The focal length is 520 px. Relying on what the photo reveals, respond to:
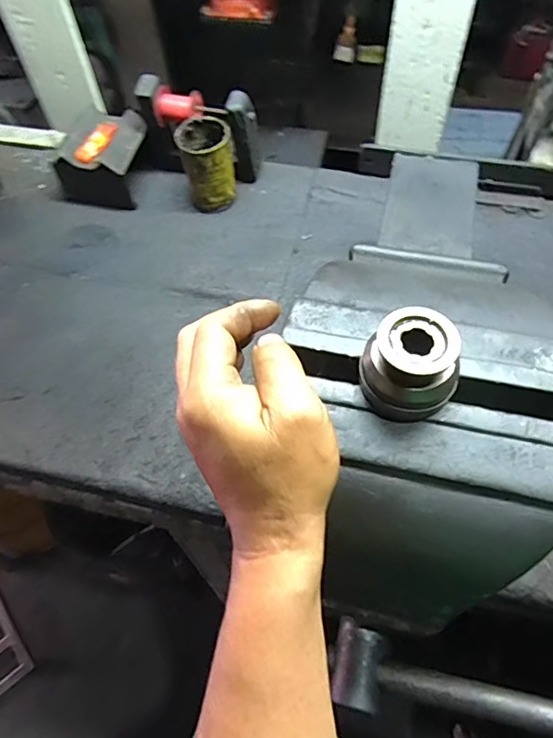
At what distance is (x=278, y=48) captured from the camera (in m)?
1.223

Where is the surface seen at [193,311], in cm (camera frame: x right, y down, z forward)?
(-11.7, -8.0, 72.4)

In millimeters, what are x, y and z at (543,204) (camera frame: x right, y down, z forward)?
(403, -249, 780)

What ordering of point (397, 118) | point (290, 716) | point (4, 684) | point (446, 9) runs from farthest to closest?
point (4, 684), point (397, 118), point (446, 9), point (290, 716)

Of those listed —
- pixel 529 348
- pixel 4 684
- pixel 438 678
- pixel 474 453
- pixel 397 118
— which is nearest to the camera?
pixel 474 453

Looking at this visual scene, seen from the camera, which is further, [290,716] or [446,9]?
[446,9]

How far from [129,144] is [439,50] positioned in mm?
482

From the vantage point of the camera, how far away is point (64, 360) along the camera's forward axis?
0.694 metres

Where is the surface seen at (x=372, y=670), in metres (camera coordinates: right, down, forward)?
(0.071, 0.224, 0.384)

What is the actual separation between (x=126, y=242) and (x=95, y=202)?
0.325 ft

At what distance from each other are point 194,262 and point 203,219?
8.8cm

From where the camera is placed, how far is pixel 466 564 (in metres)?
0.313

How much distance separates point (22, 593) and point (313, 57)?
4.677ft

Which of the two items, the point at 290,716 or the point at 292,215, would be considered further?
the point at 292,215

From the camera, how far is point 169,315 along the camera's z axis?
2.380 feet

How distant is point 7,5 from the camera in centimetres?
87.3

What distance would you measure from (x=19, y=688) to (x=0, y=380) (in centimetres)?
88.2

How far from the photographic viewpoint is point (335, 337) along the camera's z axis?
1.166ft

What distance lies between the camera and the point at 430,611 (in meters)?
0.341

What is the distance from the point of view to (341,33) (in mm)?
1088

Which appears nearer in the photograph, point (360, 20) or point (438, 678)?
point (438, 678)

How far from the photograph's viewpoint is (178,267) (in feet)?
2.484

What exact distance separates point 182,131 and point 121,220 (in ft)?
0.542
